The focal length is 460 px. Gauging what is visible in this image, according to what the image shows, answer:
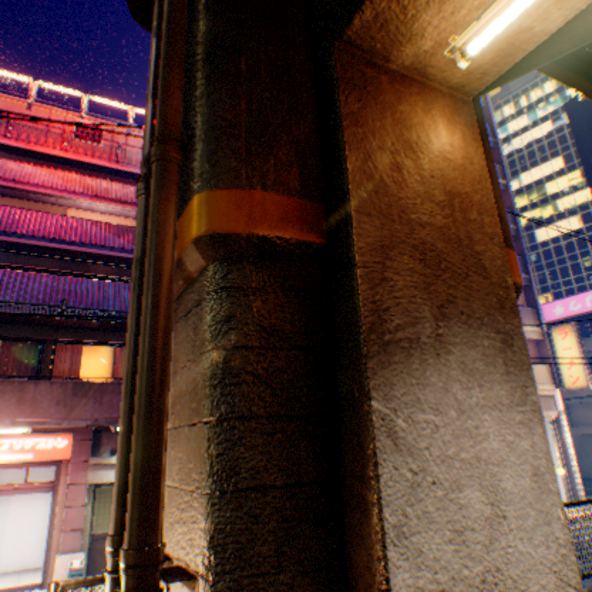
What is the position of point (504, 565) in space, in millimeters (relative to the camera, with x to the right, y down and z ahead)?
(1220, 1570, 2781)

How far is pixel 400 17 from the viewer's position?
3.29 metres

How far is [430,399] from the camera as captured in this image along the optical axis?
2.88m

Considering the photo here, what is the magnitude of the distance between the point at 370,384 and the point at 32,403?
12674 mm

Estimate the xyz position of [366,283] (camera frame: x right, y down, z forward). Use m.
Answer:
(0.45, -0.09, 2.90)

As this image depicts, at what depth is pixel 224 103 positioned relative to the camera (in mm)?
3294

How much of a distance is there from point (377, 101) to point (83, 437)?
1361 centimetres

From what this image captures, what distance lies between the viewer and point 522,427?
3205mm

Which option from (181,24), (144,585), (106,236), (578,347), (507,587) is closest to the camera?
(144,585)

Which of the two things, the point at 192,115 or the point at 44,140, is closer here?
the point at 192,115

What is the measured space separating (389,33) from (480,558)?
3610mm

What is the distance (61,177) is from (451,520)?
21.1 m

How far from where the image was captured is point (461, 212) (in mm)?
3597

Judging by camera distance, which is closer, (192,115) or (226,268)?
(226,268)

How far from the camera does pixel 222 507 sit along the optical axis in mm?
2571

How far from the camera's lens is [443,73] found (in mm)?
3844

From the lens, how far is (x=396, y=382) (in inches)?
110

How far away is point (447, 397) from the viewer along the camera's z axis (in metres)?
2.95

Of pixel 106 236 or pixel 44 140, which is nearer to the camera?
pixel 106 236

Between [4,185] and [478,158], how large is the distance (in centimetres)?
1906

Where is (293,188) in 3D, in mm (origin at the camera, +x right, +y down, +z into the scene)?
(-17, -787, 3260)

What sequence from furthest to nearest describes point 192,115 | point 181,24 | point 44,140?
point 44,140 > point 181,24 > point 192,115

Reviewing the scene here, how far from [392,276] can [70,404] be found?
12.6 metres
